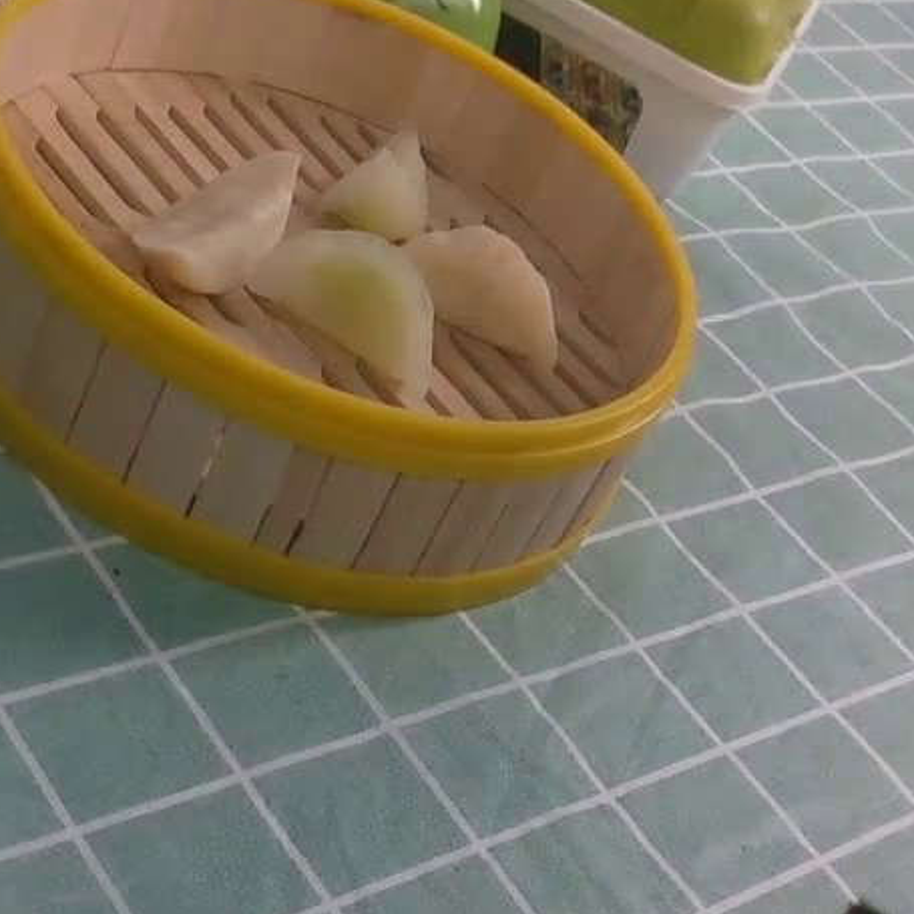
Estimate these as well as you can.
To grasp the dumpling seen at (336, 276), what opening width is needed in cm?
3.1 centimeters.
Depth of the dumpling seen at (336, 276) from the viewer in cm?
51.4 centimeters.
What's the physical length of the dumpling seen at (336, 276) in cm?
5.2 centimeters.
